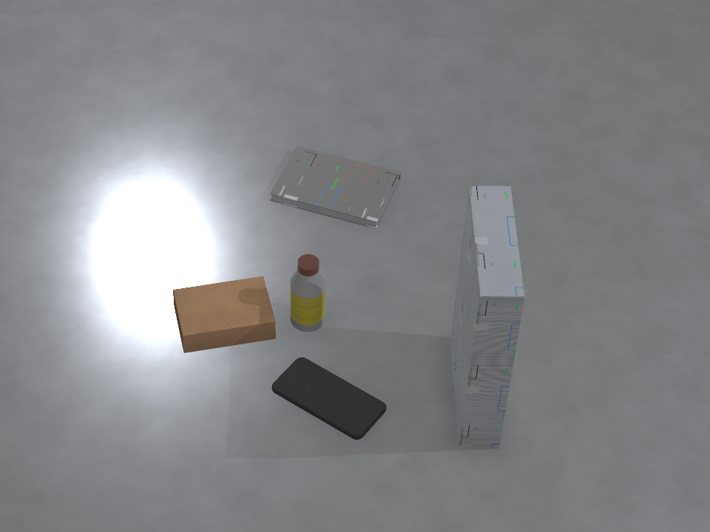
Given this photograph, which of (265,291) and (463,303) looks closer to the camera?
(463,303)

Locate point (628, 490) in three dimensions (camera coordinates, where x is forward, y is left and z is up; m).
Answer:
(2.019, -0.358, -0.294)

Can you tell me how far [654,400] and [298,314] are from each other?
509mm

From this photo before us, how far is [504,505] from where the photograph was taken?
6.546ft

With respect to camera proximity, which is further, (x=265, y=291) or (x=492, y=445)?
(x=265, y=291)

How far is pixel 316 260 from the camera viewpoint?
2124mm

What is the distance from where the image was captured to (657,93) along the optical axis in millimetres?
2582

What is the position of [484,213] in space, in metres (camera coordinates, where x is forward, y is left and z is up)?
(1.936, -0.162, 0.066)

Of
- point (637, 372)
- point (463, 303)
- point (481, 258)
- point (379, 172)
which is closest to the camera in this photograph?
point (481, 258)

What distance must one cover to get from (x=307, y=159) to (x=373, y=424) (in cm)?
52.0

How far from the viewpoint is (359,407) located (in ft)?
6.851

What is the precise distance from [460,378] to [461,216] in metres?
0.389

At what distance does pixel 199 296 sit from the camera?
217.8 cm

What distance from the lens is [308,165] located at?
2.409 metres

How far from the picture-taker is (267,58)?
261.2 cm

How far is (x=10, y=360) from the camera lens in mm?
2135

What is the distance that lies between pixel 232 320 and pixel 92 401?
0.223m
